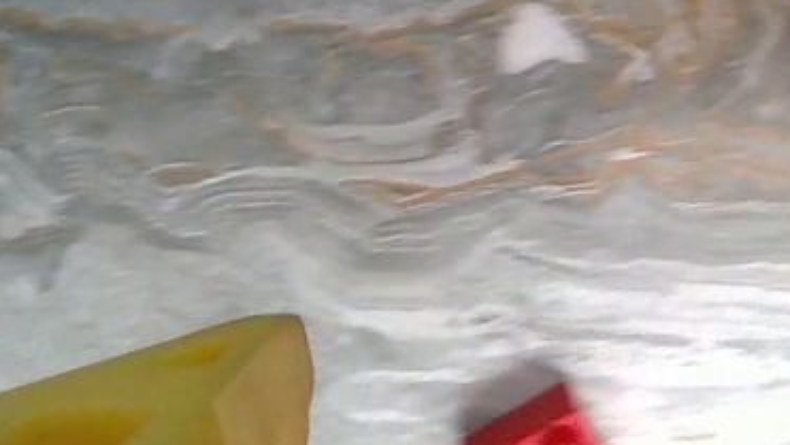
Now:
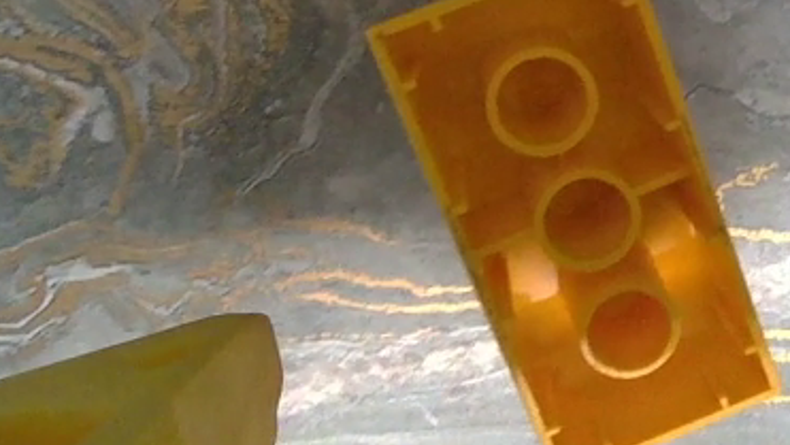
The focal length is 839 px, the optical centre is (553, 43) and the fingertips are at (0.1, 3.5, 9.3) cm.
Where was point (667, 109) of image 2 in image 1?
out of view
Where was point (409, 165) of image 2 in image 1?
out of view
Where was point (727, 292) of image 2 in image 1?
out of view
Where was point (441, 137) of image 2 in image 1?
out of view
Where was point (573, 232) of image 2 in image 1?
out of view
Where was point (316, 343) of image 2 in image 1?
[744, 204]
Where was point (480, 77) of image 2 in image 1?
out of view
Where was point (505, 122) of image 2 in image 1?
out of view
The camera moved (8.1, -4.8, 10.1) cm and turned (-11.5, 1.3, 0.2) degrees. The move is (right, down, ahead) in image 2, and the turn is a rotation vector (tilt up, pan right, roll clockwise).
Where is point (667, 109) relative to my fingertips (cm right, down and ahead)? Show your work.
Match in image 1: out of view, so can't triangulate
Estimated depth: about 10.1 cm
Right of the camera = (x - centre x) * depth / focal length = (667 - 553) * 10.1 / 839 = 1.4 cm
Down from the camera = (y - centre y) * depth / focal length = (109 - 43) * 10.1 / 839 = 0.8 cm
From the fingertips = (right, down, depth) - fingertips = (1.4, 0.8, 10.1) - (0.1, 3.5, 9.3) = (1.3, -2.7, 0.8) cm
Would the fingertips close on that exact spot? no
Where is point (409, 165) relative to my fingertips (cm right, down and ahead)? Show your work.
Match in image 1: out of view, so can't triangulate
Estimated depth: about 12.1 cm
Right of the camera = (x - centre x) * depth / focal length = (409 - 553) * 12.1 / 839 = -2.1 cm
Down from the camera = (y - centre y) * depth / focal length = (165 - 43) * 12.1 / 839 = 1.8 cm
From the fingertips = (right, down, depth) - fingertips = (-2.1, 1.8, 12.1) - (0.1, 3.5, 9.3) = (-2.2, -1.7, 2.8) cm
Would the fingertips close on that exact spot? no
